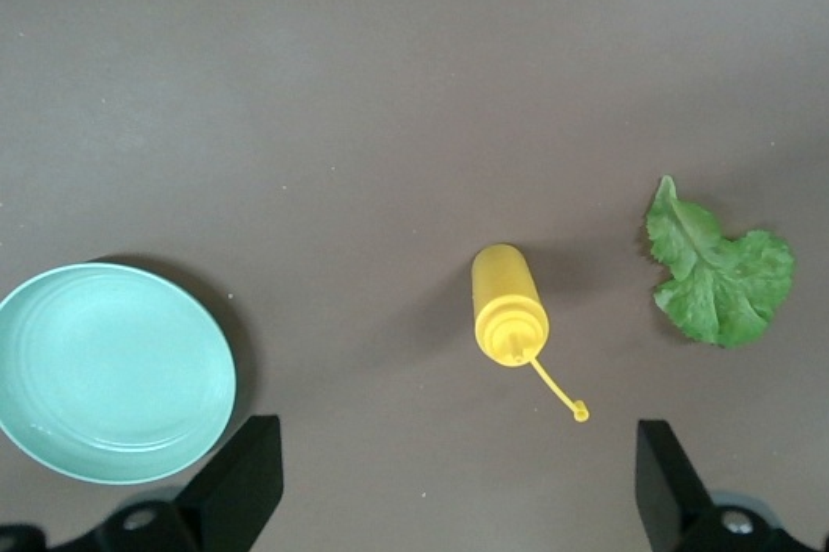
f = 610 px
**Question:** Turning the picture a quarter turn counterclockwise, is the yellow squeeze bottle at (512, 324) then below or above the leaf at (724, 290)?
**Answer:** Below.

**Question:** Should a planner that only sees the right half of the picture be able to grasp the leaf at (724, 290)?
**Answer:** Yes.

